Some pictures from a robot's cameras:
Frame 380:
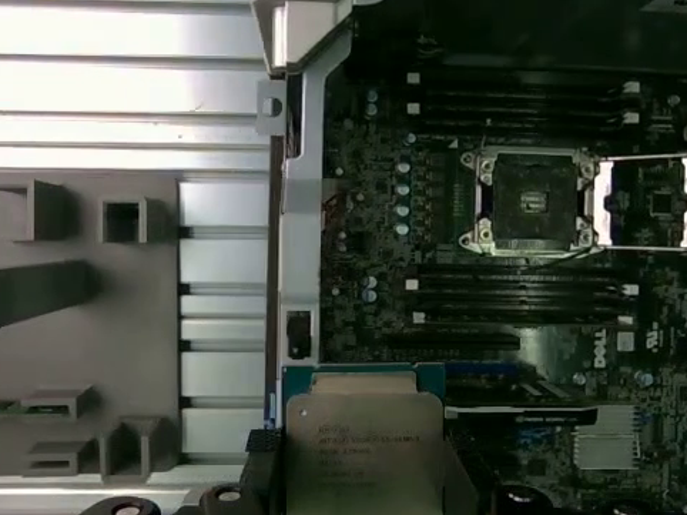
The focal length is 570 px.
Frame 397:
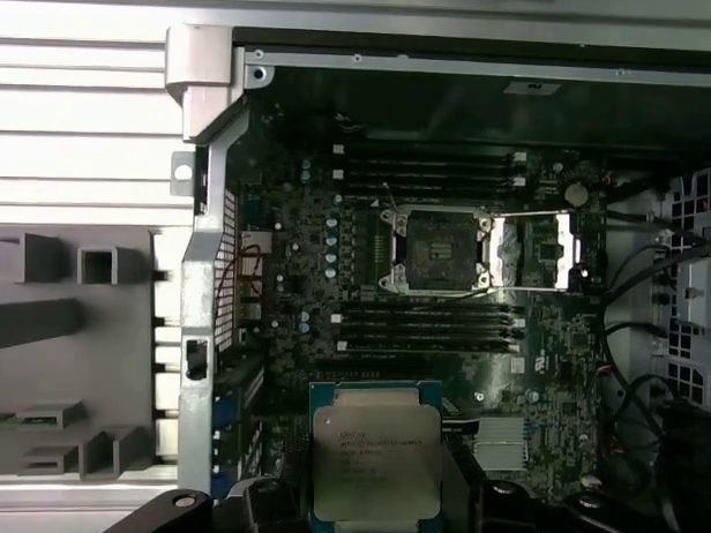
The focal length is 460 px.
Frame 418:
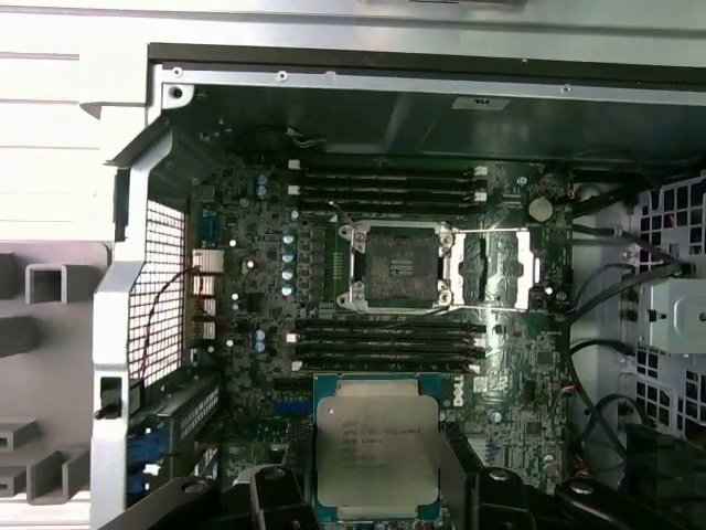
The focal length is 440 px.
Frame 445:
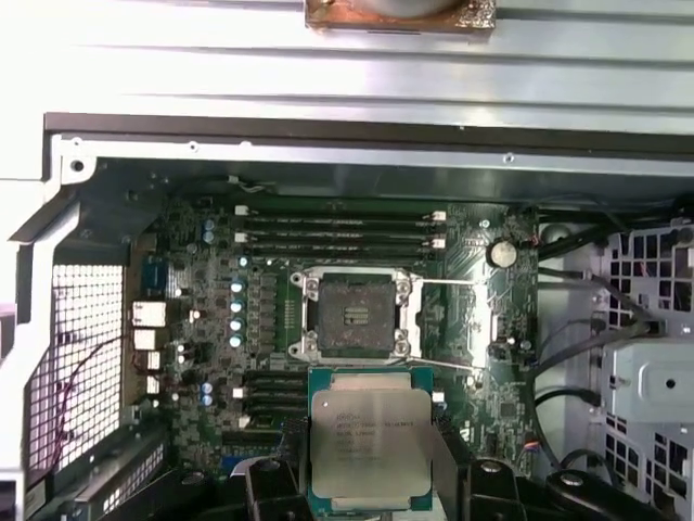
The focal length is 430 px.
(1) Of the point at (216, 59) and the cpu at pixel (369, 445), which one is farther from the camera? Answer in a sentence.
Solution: I'd go with the point at (216, 59).
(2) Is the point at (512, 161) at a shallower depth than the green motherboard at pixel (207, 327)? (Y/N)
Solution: Y
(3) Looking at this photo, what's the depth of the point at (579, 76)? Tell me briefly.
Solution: Roughly 36.4 centimetres.
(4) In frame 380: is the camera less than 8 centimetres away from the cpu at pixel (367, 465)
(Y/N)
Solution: N
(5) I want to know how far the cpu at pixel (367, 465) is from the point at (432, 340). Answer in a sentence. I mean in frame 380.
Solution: It comes to 23.9 centimetres.
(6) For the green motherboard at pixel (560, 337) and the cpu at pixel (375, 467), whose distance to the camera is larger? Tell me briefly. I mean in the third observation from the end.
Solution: Looks like the green motherboard.
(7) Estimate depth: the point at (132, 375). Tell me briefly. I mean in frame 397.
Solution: Roughly 38.1 centimetres from the viewpoint.
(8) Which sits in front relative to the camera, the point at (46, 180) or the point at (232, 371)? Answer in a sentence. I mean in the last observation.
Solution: The point at (46, 180) is closer to the camera.
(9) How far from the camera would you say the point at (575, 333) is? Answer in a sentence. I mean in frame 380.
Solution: The camera is 39.5 centimetres from the point at (575, 333).
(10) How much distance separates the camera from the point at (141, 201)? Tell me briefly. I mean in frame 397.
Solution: Close to 39.2 centimetres.
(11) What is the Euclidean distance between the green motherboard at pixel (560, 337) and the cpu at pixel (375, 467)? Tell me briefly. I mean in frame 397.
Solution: 29.2 centimetres or so.
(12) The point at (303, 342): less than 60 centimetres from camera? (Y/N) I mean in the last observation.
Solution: Y
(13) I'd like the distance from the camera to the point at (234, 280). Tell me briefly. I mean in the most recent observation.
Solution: Depth: 33.2 centimetres.
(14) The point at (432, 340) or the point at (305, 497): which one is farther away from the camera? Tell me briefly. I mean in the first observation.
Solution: Farther: the point at (432, 340)
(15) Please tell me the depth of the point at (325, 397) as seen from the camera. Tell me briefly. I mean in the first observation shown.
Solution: Looks like 15.3 centimetres.
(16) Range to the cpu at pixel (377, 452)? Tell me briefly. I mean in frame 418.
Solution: Roughly 15.1 centimetres from the viewpoint.
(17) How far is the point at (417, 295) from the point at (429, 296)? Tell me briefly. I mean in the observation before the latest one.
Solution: Somewhere around 1.0 centimetres.
